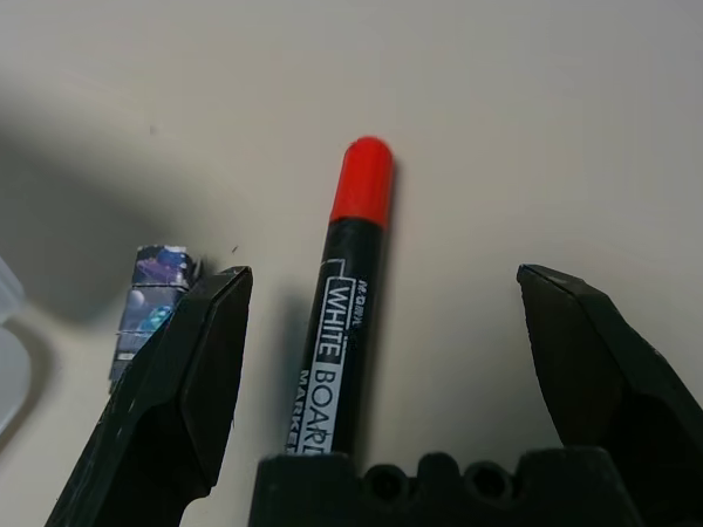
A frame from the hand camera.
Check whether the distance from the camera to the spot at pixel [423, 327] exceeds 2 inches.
yes
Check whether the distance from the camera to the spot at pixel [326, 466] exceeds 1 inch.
yes
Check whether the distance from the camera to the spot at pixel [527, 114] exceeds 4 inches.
yes
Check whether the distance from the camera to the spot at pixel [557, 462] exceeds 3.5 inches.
no
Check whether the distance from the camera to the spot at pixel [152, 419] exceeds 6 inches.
no
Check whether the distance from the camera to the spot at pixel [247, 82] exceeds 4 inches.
yes
